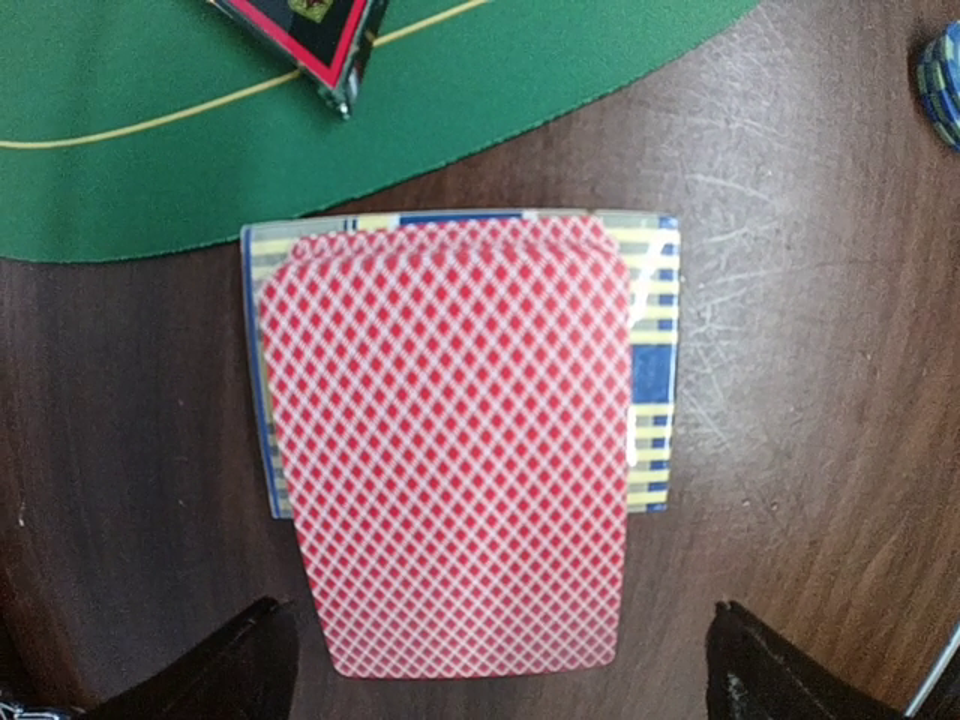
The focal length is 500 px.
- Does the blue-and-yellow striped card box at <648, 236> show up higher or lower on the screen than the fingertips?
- Higher.
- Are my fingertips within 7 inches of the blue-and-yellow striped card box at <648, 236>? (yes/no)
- Yes.
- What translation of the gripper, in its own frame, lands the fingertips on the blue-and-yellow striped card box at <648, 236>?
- Right by 1.2 inches, up by 2.9 inches, forward by 1.4 inches.
